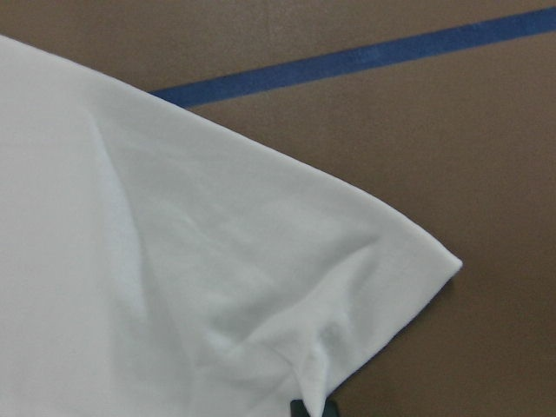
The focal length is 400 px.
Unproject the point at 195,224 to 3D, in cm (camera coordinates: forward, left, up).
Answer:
(16.5, 3.4, -0.7)

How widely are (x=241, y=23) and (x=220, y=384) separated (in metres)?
0.150

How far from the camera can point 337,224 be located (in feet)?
0.524

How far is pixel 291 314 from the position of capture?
0.517ft

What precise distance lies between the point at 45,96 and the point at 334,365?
0.166 metres

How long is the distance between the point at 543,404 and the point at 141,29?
22.4 cm

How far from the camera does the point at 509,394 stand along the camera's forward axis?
6.07 inches

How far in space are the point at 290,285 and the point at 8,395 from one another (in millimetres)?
123

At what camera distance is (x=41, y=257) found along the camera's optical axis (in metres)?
0.167

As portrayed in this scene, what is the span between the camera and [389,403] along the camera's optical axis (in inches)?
6.13

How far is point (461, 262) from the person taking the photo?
0.516 feet

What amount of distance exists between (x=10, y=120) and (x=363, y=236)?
0.522 ft

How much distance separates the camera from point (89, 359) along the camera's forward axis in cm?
16.0

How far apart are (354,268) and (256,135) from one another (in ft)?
0.221

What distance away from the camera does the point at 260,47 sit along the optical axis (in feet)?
0.565

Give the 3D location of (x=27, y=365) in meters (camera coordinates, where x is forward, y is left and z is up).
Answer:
(0.162, 0.102, -0.064)

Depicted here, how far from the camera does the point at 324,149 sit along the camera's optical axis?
0.547 ft

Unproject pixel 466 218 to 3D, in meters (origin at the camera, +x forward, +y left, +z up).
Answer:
(0.161, -0.075, -0.005)
